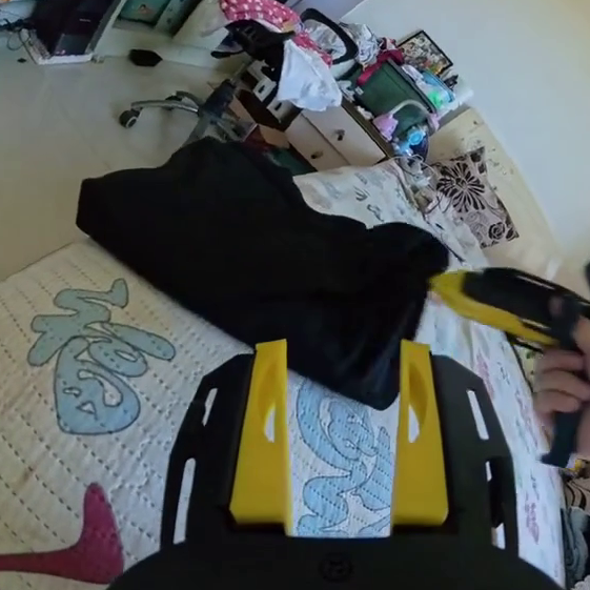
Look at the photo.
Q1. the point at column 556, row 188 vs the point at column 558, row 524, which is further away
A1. The point at column 556, row 188.

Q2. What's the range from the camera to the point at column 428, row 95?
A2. 1.43 meters.

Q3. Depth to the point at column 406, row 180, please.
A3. 1.40 meters.

